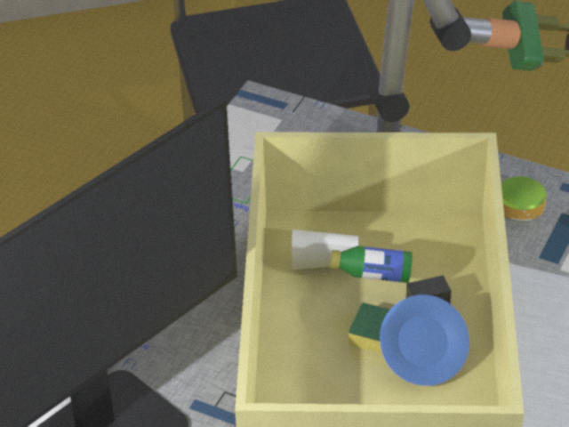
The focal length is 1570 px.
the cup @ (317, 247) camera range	8 feet.
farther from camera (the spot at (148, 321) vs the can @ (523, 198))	The can @ (523, 198).
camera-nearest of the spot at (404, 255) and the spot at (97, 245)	The spot at (97, 245).
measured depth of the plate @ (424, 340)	8 feet.
